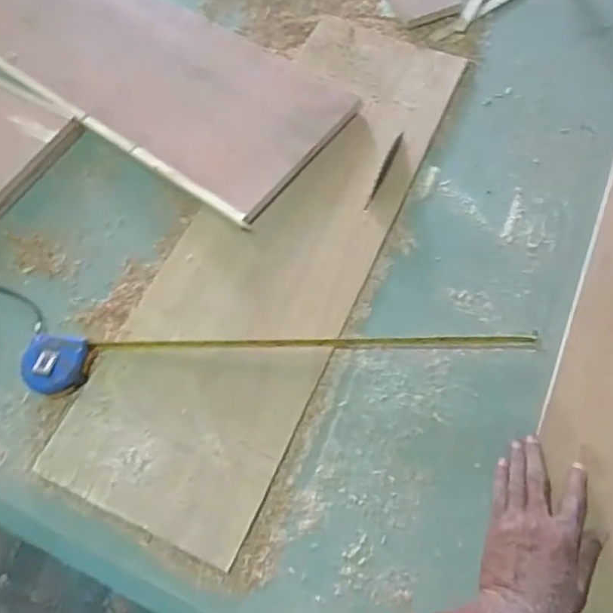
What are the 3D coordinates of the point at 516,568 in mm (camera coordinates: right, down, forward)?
(180, 224, 515)

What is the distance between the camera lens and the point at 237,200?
0.741 metres

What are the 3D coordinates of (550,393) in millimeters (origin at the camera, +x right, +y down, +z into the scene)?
(262, 94, 641)

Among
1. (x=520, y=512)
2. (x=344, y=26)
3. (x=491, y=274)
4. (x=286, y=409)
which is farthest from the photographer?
(x=344, y=26)

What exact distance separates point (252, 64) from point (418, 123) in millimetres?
261

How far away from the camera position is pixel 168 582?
571 millimetres

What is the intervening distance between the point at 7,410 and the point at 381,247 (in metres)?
0.463

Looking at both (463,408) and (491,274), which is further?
(491,274)

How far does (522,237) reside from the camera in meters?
0.732

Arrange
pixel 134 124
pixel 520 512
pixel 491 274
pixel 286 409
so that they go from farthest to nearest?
pixel 134 124 > pixel 491 274 > pixel 286 409 > pixel 520 512

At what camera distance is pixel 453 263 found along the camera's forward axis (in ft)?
2.365

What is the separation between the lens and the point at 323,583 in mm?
570

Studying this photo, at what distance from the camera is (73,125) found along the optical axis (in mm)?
792

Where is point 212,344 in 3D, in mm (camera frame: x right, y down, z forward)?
(-107, 43, 677)

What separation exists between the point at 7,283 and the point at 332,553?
49.5 cm

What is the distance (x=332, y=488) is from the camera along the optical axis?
1.995ft

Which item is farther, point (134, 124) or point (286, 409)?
point (134, 124)

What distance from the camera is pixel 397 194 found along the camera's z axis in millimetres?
759

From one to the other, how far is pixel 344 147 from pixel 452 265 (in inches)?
8.36

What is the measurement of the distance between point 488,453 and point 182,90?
63.9 centimetres

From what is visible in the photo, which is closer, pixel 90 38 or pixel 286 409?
pixel 286 409

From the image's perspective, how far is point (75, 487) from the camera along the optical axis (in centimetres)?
61.1

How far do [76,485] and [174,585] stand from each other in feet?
0.472
